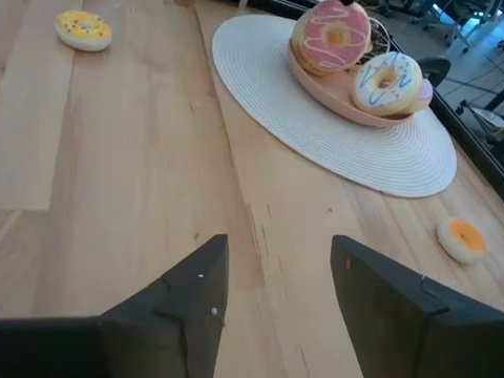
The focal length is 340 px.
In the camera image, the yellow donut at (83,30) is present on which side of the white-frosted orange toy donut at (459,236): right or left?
left

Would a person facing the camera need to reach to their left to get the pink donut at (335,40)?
yes

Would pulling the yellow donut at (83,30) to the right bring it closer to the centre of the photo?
yes

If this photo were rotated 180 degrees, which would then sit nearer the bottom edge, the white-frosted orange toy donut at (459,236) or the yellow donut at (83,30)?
the yellow donut

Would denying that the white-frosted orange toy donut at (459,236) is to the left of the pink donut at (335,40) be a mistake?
no

